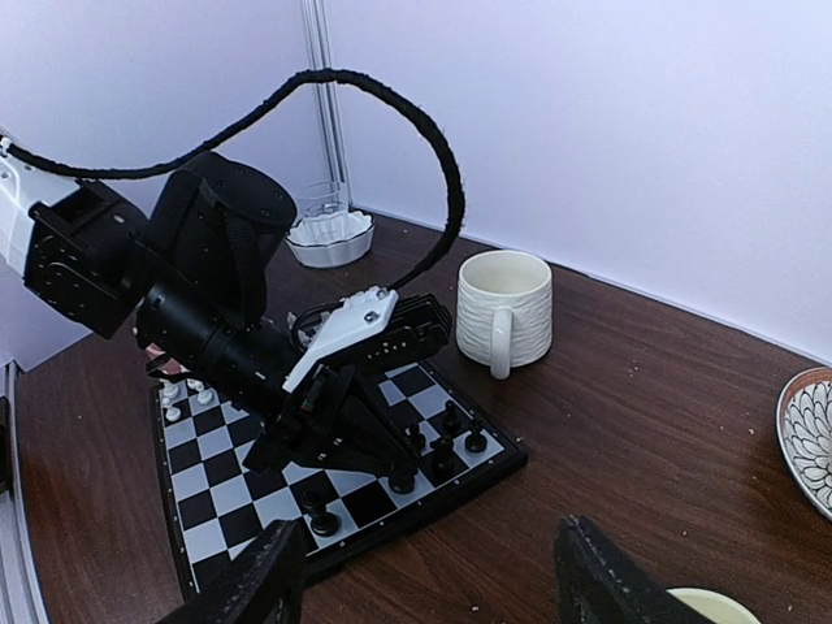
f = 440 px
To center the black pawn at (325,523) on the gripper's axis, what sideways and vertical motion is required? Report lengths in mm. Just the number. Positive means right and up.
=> -69, -160
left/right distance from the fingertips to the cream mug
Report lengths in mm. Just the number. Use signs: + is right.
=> 64
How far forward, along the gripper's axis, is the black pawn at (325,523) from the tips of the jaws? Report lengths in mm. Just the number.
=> 131
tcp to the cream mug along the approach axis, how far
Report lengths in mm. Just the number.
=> 265
